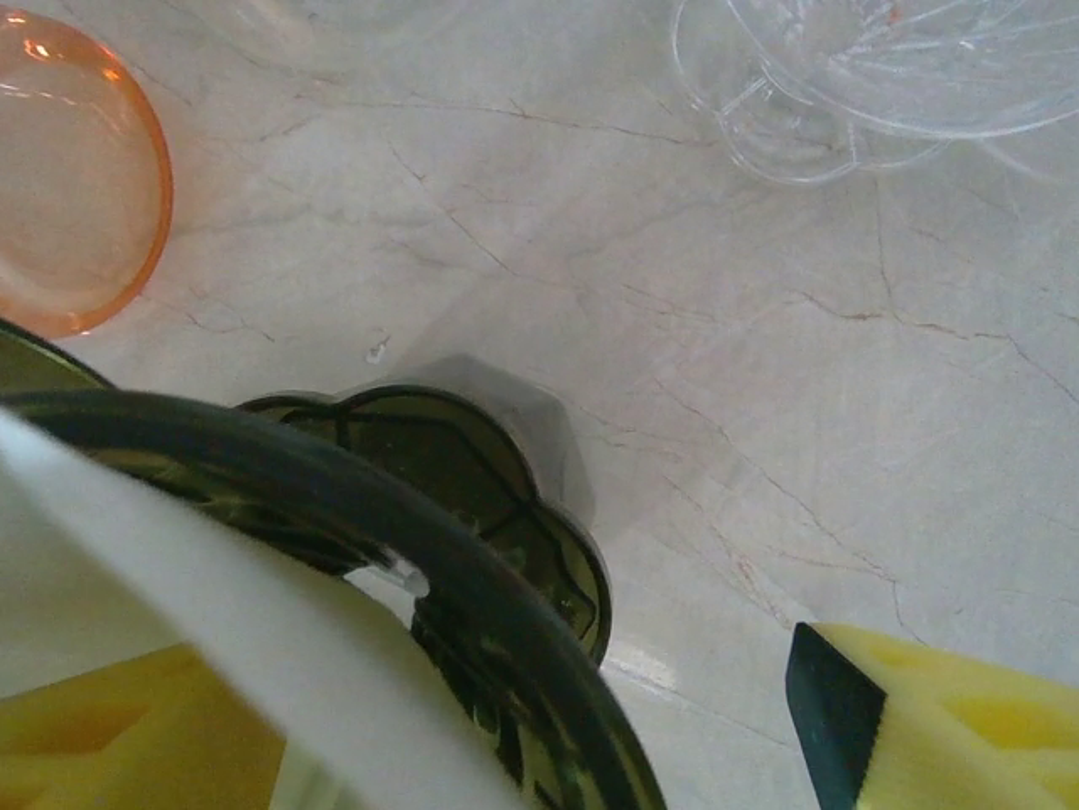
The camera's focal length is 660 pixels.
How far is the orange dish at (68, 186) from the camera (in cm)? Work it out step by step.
Real span ≈ 10.0 cm
Opposite edges: (86, 36), (86, 331)
Span in pixels = 331 - 36 = 295 px
Depth = focal length * real span / span in pixels = 660 * 10.0 / 295 = 22.4 cm
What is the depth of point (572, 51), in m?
0.210
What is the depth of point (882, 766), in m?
0.070
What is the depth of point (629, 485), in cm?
22.5
